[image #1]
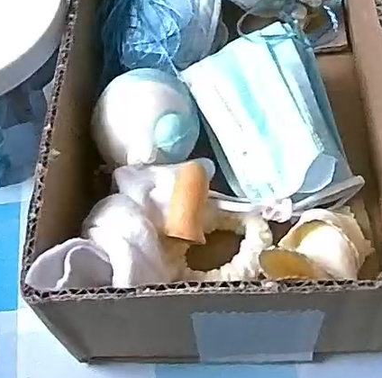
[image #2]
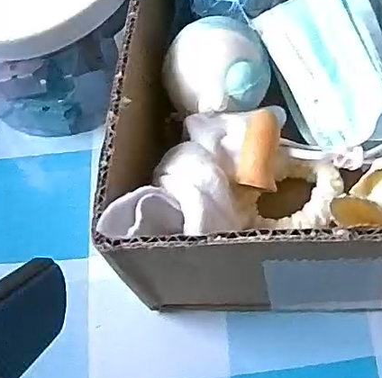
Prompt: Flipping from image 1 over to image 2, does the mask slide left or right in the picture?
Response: right

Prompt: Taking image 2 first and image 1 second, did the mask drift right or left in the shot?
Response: left

